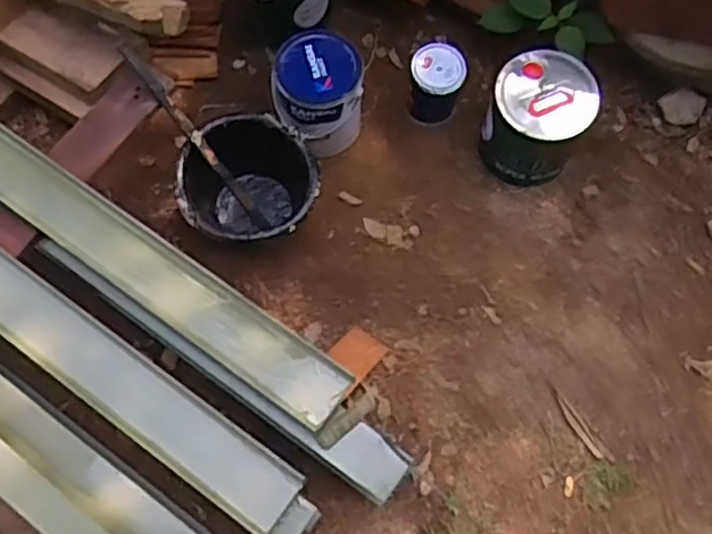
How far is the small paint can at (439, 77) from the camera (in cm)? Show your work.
Edge pixels: (435, 39), (435, 124)
Physical span: about 16.7 cm
Span in the image = 124 - 39 = 85 px
Focal length: about 740 px
Depth = focal length * physical span / span in the image = 740 * 16.7 / 85 = 145.4 cm
